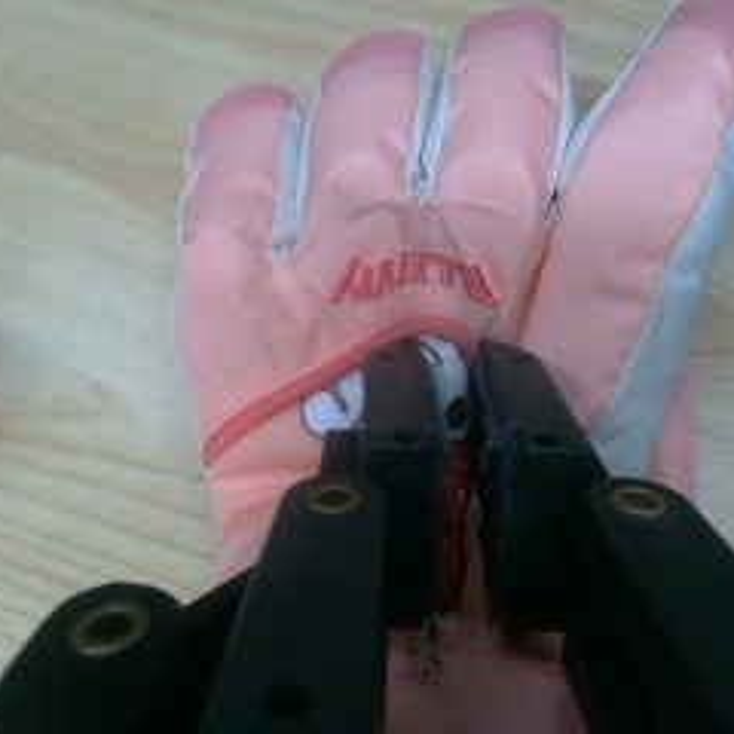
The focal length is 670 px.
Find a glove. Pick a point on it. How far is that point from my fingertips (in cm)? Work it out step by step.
Where the fingertips would meet: at (433, 405), depth ≈ 11.2 cm
Glove: at (438, 212), depth ≈ 11.2 cm
Forward = object depth - fingertip depth = 11.2 - 11.2 = 0.0 cm
Right of the fingertips ≈ 0.1 cm
Down from the fingertips ≈ -3.2 cm
Total distance = sqrt(forward^2 + right^2 + down^2) = sqrt(0.0^2 + 0.1^2 + (-3.2)^2) = 3.2 cm
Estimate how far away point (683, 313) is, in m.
0.10
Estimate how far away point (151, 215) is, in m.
0.16
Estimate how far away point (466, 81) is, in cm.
12.8
